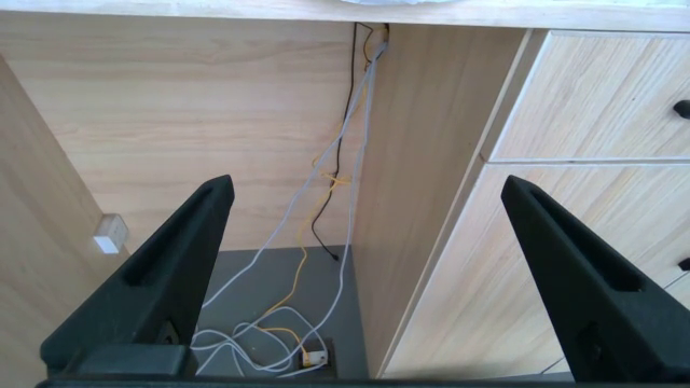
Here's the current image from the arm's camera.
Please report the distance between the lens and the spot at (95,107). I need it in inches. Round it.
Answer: 31 inches
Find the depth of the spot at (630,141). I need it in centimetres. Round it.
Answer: 37 centimetres
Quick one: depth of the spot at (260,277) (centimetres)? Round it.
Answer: 115 centimetres
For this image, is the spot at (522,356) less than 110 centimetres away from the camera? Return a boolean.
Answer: true
